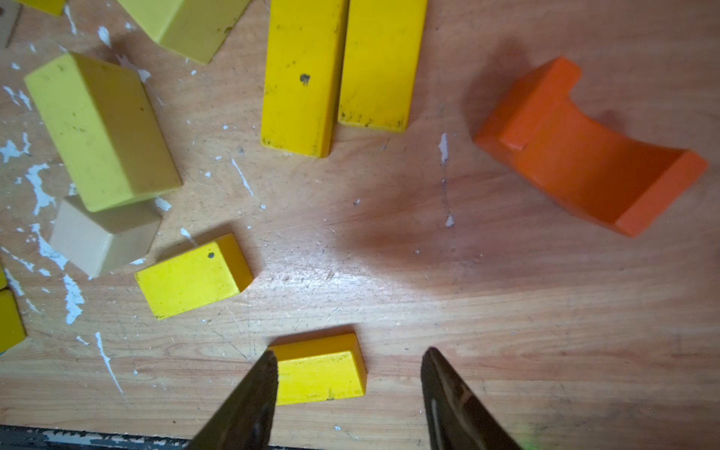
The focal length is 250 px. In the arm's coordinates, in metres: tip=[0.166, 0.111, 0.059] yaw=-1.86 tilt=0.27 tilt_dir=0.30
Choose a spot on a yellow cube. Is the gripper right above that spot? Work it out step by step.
Yellow cube: at (88, 94)
Spot straight below the gripper: (368, 295)
Gap right in the image ≈ -0.118 m
Gap up in the image ≈ 0.094 m
Image right, in the arm's axes = (cos(yaw), sin(yaw)) = (cos(-1.86), sin(-1.86)) = (-0.285, -0.958)
Image up, in the arm's axes = (-sin(yaw), cos(yaw)) = (0.958, -0.285)
Move = gap right · image right + gap up · image up = -0.118 · (-0.285, -0.958) + 0.094 · (0.958, -0.285) = (0.124, 0.086) m
New position = tip + move = (0.166, 0.111) + (0.124, 0.086) = (0.290, 0.197) m
Distance to move = √(0.124² + 0.086²) = 0.151 m
Lined up (within 0.02 m)? 0.151 ≥ 0.02, so no
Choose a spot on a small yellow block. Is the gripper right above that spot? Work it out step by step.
Small yellow block: at (208, 274)
Spot straight below the gripper: (368, 295)
Gap right in the image ≈ -0.085 m
Gap up in the image ≈ 0.012 m
Image right, in the arm's axes = (cos(yaw), sin(yaw)) = (cos(-1.86), sin(-1.86)) = (-0.285, -0.958)
Image up, in the arm's axes = (-sin(yaw), cos(yaw)) = (0.958, -0.285)
Move = gap right · image right + gap up · image up = -0.085 · (-0.285, -0.958) + 0.012 · (0.958, -0.285) = (0.036, 0.078) m
New position = tip + move = (0.166, 0.111) + (0.036, 0.078) = (0.202, 0.189) m
Distance to move = √(0.036² + 0.078²) = 0.086 m
Lined up (within 0.02 m)? 0.086 ≥ 0.02, so no
